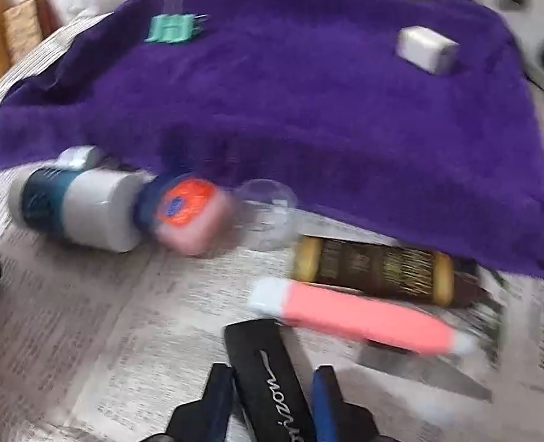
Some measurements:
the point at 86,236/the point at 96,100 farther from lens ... the point at 96,100
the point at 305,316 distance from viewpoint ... 12.7 cm
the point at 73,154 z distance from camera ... 17.8 cm
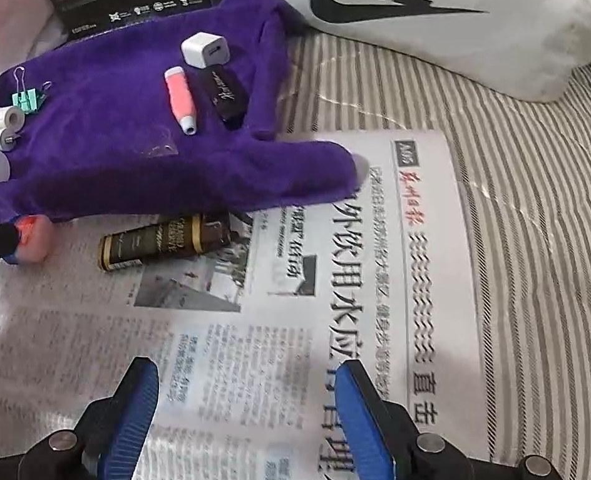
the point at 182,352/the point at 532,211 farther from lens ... the point at 532,211
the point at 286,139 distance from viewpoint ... 24.5 cm
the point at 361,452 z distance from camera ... 8.6 cm
